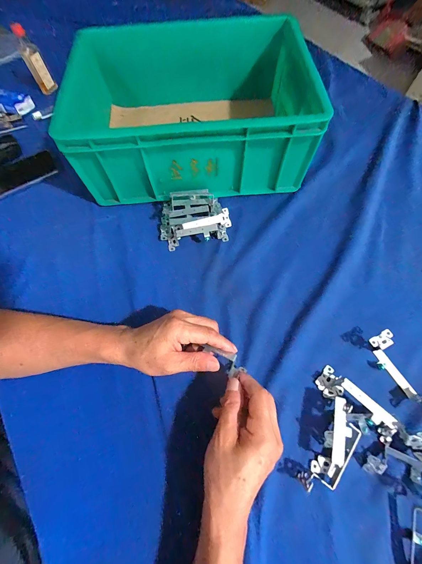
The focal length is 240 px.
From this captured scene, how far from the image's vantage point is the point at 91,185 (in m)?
0.412

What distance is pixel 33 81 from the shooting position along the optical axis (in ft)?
1.873

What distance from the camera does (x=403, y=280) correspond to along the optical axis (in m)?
0.384

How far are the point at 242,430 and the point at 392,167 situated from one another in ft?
1.810

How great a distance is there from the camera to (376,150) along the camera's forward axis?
0.503 metres

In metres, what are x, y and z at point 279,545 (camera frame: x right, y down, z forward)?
(0.075, 0.288, 0.265)

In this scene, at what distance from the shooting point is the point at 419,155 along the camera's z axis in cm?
49.9

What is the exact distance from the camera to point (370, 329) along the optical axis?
357 millimetres

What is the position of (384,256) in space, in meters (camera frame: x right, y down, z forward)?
(0.286, -0.041, 0.398)

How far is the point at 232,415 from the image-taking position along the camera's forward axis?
26.5 cm

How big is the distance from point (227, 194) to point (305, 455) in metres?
0.424

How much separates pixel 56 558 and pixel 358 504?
35.8 cm

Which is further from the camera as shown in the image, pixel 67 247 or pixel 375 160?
pixel 375 160

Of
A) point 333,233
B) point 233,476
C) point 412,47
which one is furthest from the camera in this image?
point 412,47

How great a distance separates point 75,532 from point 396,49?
2917 mm

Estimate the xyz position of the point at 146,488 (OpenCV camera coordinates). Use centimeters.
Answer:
(-8.2, 26.3, 30.8)

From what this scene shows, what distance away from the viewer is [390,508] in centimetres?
27.4

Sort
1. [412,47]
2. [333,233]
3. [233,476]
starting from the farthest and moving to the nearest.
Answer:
[412,47], [333,233], [233,476]

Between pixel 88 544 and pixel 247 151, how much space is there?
56.6cm

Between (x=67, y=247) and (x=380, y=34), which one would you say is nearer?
(x=67, y=247)

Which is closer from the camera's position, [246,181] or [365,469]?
[365,469]

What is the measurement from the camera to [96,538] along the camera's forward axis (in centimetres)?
29.2

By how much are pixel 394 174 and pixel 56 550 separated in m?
0.782
